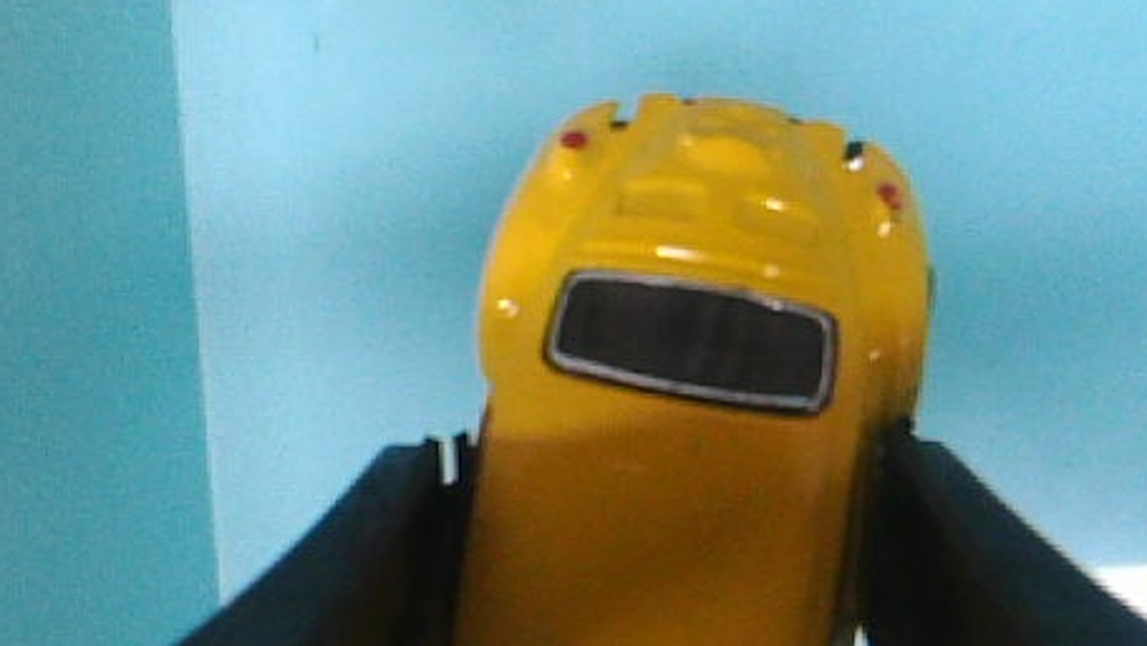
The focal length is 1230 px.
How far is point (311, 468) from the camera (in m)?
0.246
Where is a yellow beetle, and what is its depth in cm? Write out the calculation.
Position in the image: (704, 296)
Opposite edges: (476, 486), (855, 542)
Size in pixels = √((855 - 476)² + (542 - 486)²) = 383 px
True size ≈ 3.4 cm
Distance = focal length × true size / size in pixels = 1230 × 3.4 / 383 = 10.9 cm
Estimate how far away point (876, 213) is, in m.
0.130
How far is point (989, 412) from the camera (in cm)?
23.1
